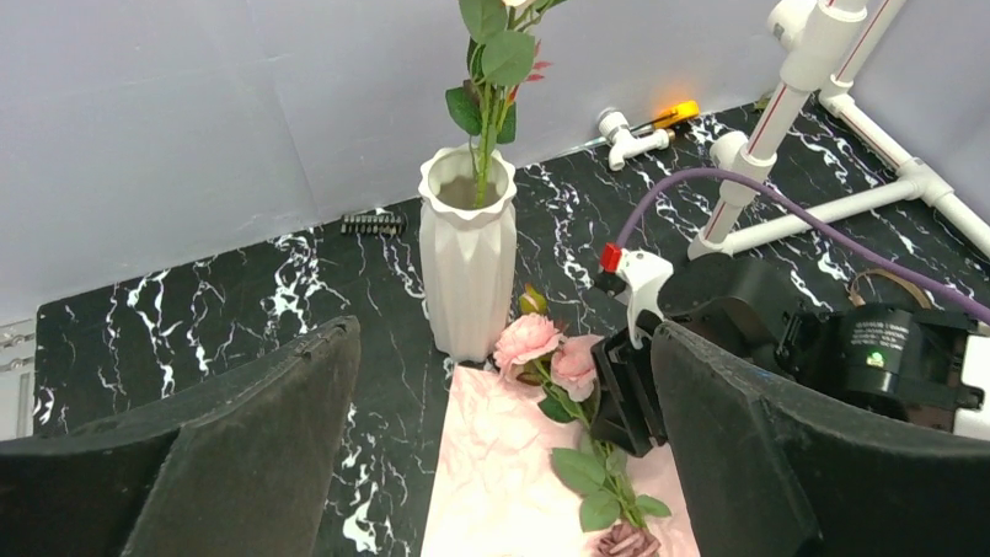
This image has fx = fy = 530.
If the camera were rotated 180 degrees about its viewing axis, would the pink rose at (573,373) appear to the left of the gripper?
Yes
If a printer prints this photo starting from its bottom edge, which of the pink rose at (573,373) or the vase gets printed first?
The pink rose
